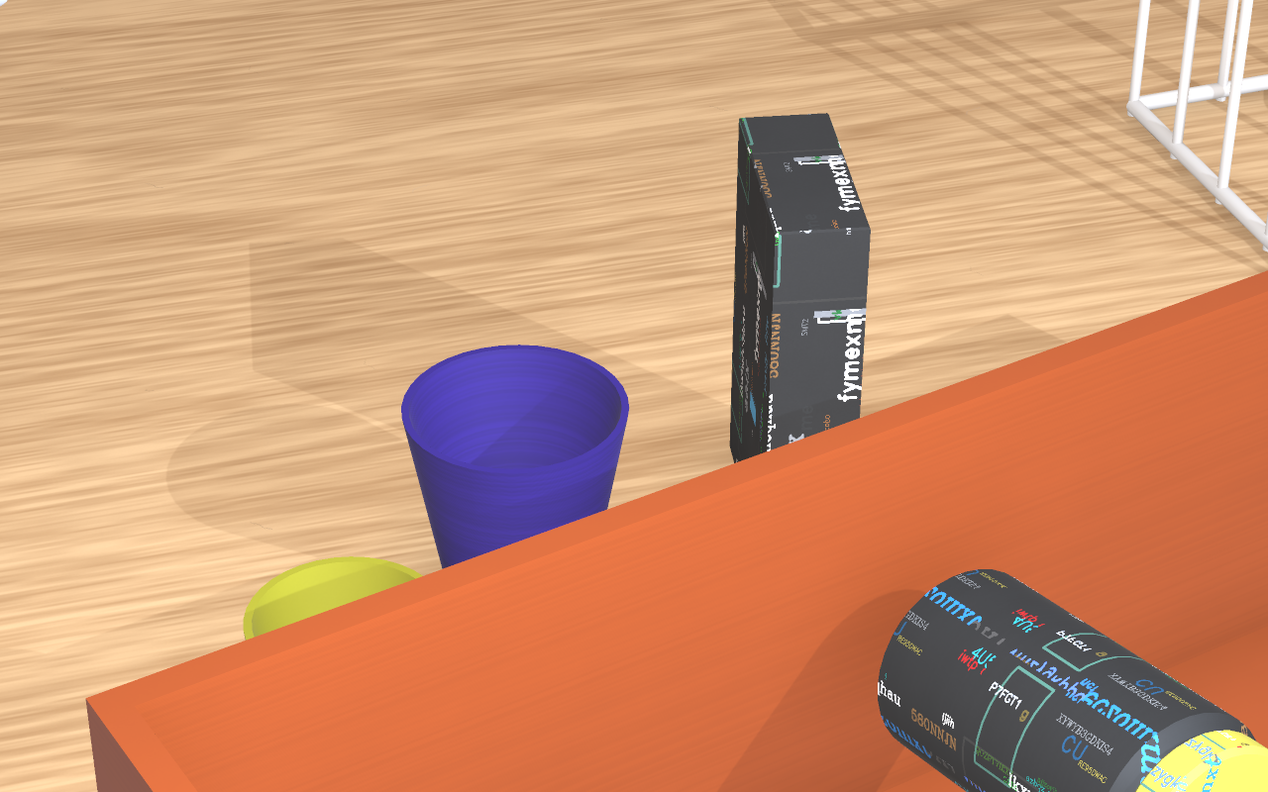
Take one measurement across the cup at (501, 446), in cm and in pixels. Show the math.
True span: about 8.7 cm
Edges: (416, 470), (627, 413)
Apparent span = sqrt((627 - 416)^2 + (470 - 413)^2) = 219 px
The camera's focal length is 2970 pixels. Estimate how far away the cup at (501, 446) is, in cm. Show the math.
Distance = focal length * true span / apparent span = 2970 * 8.7 / 219 = 118.0 cm
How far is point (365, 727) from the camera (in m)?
0.94
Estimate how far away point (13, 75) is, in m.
1.57
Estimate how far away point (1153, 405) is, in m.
1.08
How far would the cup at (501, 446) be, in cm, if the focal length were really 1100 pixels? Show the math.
Distance = focal length * true span / apparent span = 1100 * 8.7 / 219 = 43.7 cm
